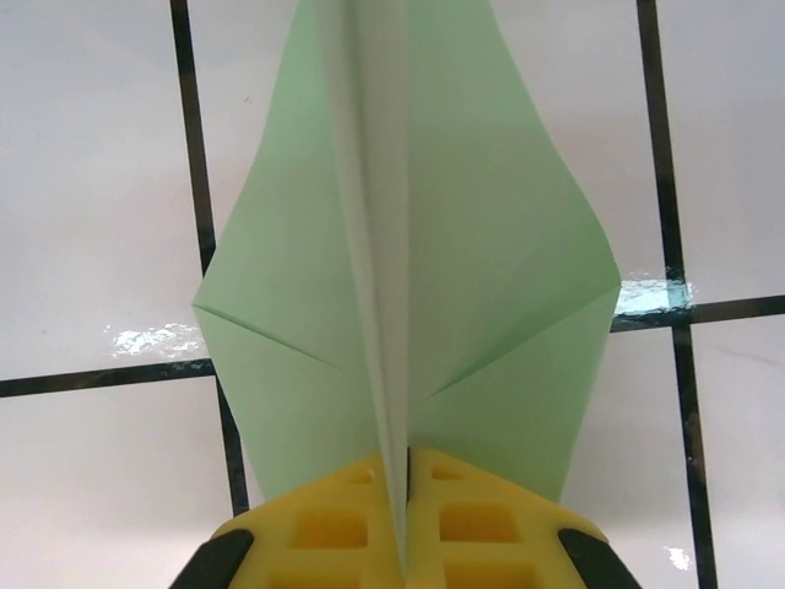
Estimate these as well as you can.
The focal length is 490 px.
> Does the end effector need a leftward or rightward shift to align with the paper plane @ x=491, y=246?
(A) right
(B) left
A
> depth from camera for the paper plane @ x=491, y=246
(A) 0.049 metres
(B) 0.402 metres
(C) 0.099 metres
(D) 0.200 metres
C
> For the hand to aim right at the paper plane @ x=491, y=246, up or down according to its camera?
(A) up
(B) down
A
